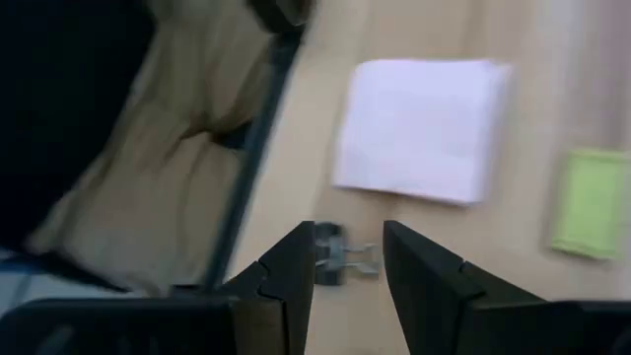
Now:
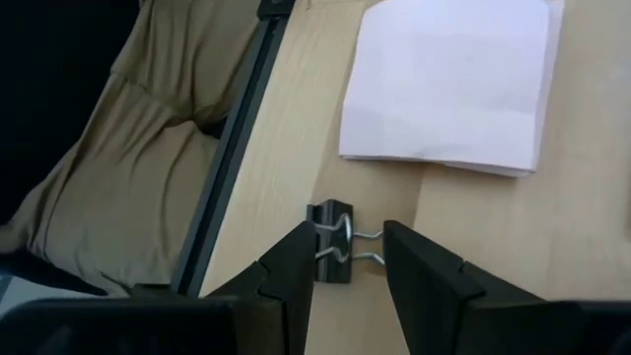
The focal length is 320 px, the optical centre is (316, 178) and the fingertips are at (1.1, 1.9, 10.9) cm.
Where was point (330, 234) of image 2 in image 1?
[326, 248]
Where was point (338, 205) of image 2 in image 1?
[331, 225]
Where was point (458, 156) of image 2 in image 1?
[422, 190]
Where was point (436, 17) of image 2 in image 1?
[410, 77]
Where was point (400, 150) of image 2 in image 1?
[379, 183]
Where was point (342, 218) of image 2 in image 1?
[335, 236]
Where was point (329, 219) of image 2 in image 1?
[325, 237]
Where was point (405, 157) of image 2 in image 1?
[382, 189]
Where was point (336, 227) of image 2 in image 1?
[331, 242]
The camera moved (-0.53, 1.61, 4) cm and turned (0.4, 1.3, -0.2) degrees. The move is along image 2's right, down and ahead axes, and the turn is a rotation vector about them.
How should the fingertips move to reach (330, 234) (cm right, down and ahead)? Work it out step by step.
Match in image 1: (326, 248)
Lens distortion: small
With the camera's turn undone = (326, 248) rotated by (-0.4, -1.3, 0.2) degrees = (318, 250)
Shift in y = 250 − 234 = 16 px
Pixels from centre = 250 − 178 = 72 px
Depth = (focal length × move down − pixels from centre × move ahead) / shift = (320 × 1.61 − 72 × 4) / 16 = (515.2 − 288) / 16 = 227.2 / 16 = 14.2 cm
Right of the camera = (x − centre x) × depth / focal length = (330 − 316) × 14.2 / 320 = 0.6 cm
Down from the camera = (y − centre y) × depth / focal length = (234 − 178) × 14.2 / 320 = 2.5 cm
From the fingertips = (right, down, depth) − fingertips = (0.6, 2.5, 14.2) − (1.1, 1.9, 10.9) = (-0.5, 0.6, 3.3) cm
Is that point where the fingertips would close? no
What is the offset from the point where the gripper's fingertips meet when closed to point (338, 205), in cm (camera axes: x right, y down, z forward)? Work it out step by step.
Match in image 1: (331, 225)
Lens distortion: small
With the camera's turn undone = (331, 225) rotated by (-0.4, -1.3, 0.2) degrees = (324, 227)
Shift in y = 227 − 205 = 22 px
Pixels from centre = 227 − 178 = 49 px
Depth = (focal length × move down − pixels from centre × move ahead) / shift = (320 × 1.61 − 49 × 4) / 22 = (515.2 − 196) / 22 = 319.2 / 22 = 14.5 cm
Right of the camera = (x − centre x) × depth / focal length = (338 − 316) × 14.5 / 320 = 1.0 cm
Down from the camera = (y − centre y) × depth / focal length = (205 − 178) × 14.5 / 320 = 1.2 cm
From the fingertips = (right, down, depth) − fingertips = (1.0, 1.2, 14.5) − (1.1, 1.9, 10.9) = (-0.1, -0.7, 3.6) cm
Is that point where the fingertips would close? no
